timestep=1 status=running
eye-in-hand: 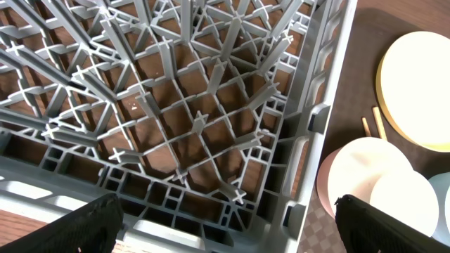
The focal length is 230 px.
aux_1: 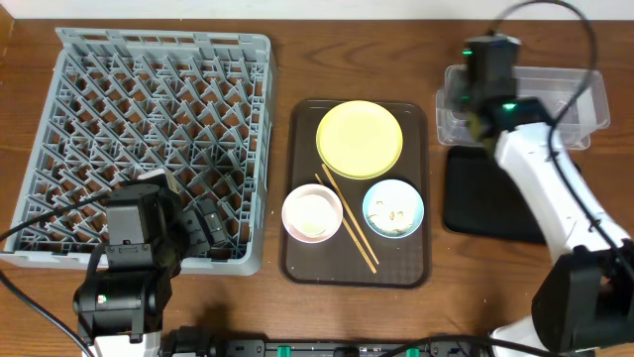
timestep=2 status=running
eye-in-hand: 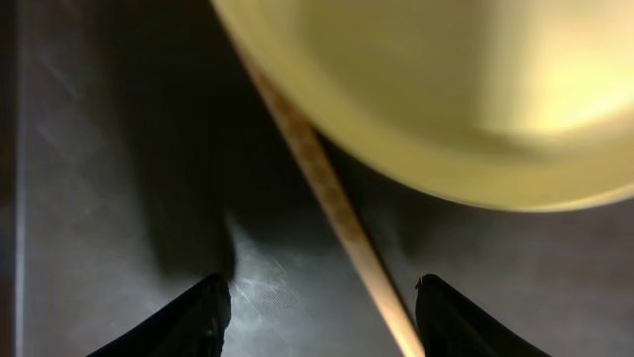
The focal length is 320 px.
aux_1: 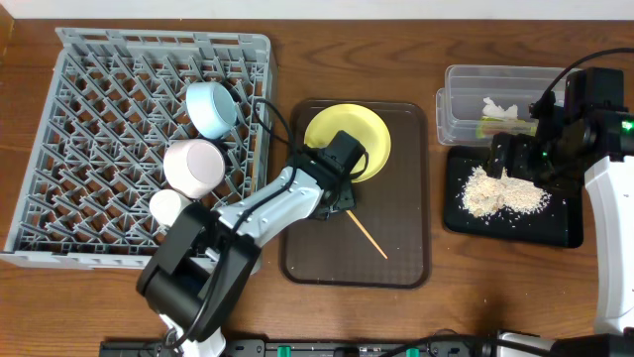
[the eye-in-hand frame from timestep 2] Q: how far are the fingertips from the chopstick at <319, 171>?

3.6 centimetres.

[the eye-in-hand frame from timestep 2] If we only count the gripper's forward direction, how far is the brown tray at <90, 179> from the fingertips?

0.7 centimetres.

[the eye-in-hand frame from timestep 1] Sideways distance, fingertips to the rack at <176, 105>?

6.2 centimetres to the left.

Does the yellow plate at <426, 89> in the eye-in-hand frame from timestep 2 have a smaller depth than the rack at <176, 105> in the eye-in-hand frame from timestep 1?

Yes.

